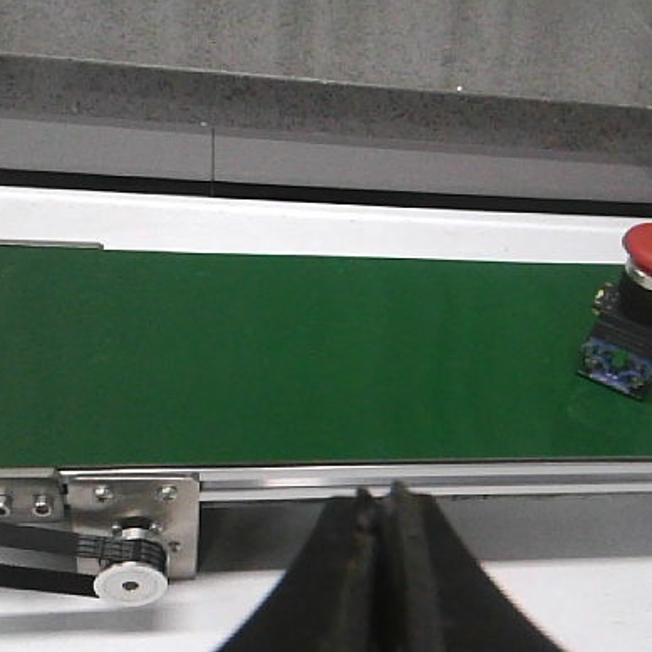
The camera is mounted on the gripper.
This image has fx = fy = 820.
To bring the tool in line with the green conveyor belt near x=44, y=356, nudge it left.
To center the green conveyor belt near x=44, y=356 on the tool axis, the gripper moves 144 millimeters left and 54 millimeters down.
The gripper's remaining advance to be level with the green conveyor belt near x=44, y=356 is 249 millimeters.
